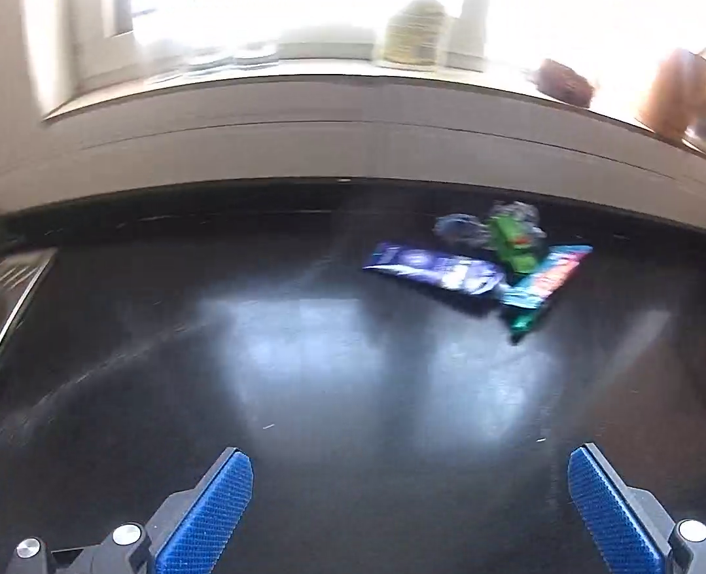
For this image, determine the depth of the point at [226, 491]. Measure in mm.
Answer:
95
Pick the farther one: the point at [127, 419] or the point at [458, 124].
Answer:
point at [458, 124]
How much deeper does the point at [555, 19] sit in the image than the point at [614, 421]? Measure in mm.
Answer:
89
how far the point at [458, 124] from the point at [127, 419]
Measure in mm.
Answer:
455
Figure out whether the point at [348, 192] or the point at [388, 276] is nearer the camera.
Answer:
point at [388, 276]
